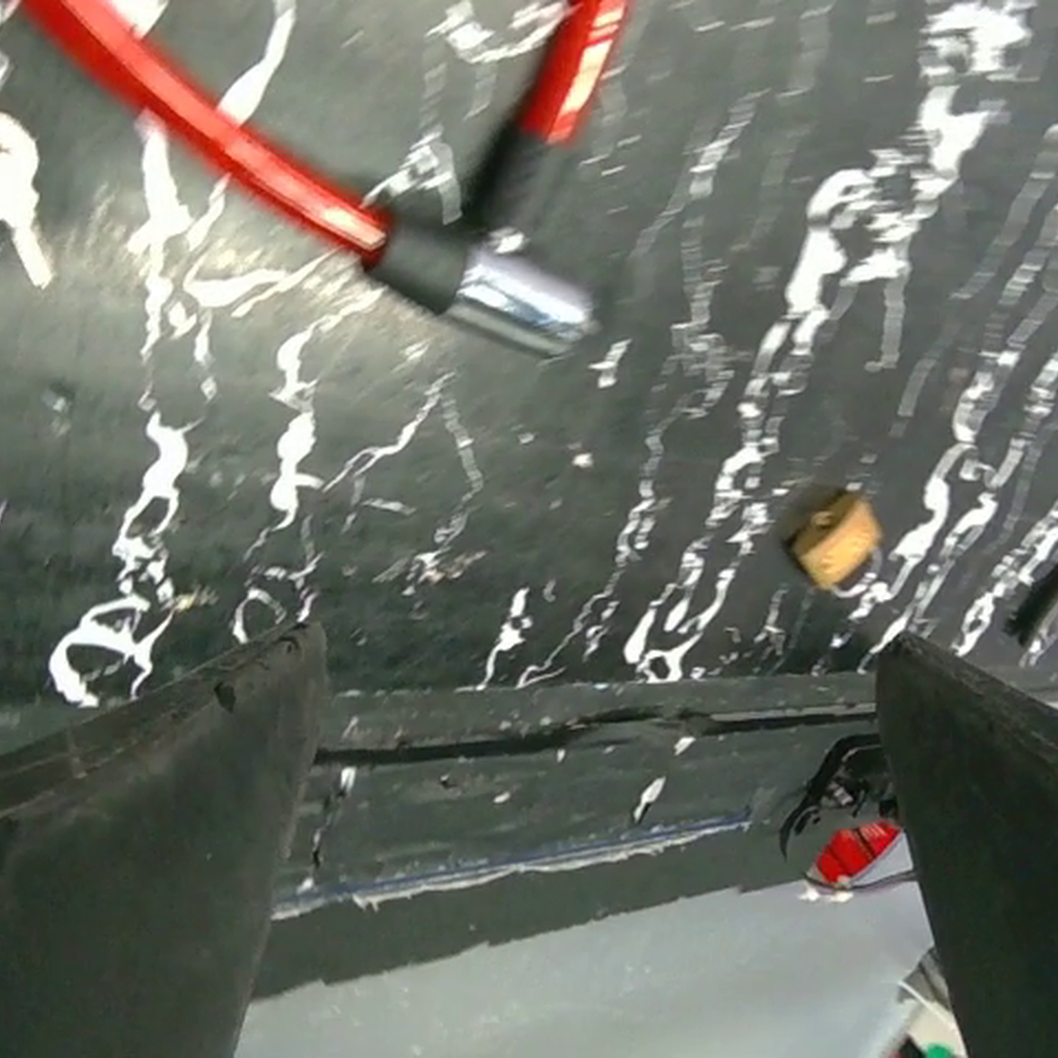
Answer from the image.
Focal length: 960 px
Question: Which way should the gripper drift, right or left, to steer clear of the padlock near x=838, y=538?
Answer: left

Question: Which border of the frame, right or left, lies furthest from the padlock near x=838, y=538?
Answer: left

